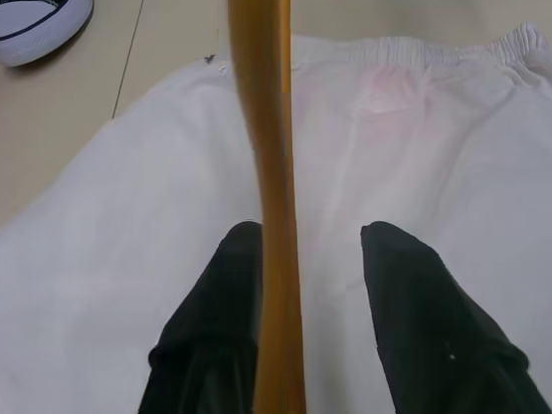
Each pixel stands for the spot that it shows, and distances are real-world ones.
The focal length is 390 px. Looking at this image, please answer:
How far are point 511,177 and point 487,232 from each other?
3.7cm

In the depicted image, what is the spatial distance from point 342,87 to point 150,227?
157mm

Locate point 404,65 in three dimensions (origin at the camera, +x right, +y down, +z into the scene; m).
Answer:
(0.089, -0.098, 0.271)

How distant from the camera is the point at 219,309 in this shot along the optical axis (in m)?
0.07

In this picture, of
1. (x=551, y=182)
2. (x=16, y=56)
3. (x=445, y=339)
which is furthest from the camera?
(x=16, y=56)

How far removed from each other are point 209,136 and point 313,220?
106 mm

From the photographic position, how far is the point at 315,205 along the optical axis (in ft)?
0.72

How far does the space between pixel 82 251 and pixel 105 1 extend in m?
0.35

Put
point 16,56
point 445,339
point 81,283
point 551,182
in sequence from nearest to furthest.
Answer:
point 445,339, point 551,182, point 81,283, point 16,56

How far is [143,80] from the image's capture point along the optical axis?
35.6 centimetres

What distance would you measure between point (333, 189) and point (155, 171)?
0.13 m

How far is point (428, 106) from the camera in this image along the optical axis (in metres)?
0.24

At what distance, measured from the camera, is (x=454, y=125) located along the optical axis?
22.8 centimetres

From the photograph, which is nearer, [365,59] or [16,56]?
[365,59]

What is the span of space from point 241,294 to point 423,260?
0.117ft

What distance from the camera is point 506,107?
22.7 cm

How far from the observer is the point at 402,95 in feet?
0.83

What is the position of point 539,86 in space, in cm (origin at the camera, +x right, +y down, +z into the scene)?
(15.7, -7.2, 23.1)

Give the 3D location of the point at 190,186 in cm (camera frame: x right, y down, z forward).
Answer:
(-5.5, -1.3, 25.5)

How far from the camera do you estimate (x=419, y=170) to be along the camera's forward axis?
8.40 inches

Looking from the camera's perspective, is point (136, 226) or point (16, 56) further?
point (16, 56)

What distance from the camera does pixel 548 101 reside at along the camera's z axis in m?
0.22
